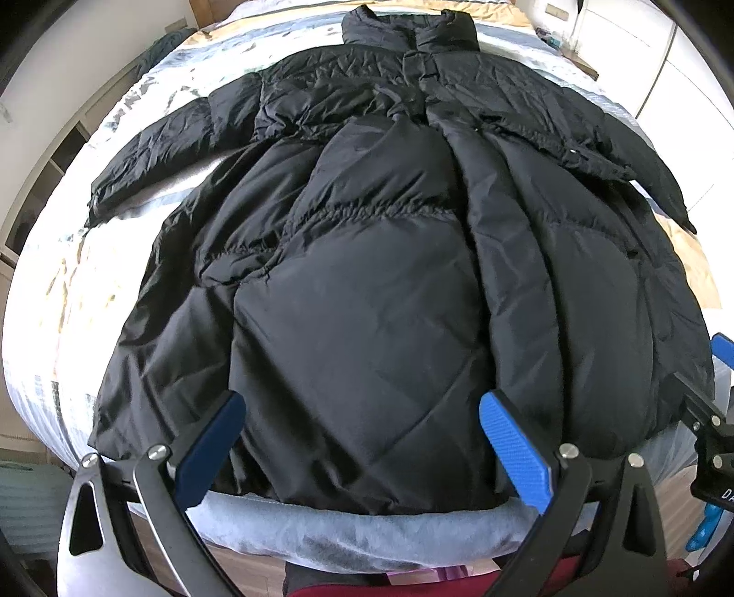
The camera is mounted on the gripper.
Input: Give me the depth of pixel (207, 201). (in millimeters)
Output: 205 millimeters
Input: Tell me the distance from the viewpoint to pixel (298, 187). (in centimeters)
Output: 20.4 centimeters
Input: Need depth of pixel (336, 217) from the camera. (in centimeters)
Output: 17.6 centimeters
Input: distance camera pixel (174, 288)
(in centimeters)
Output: 19.0 centimeters
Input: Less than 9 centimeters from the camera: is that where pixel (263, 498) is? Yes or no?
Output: no
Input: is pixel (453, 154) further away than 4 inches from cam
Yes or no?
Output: yes
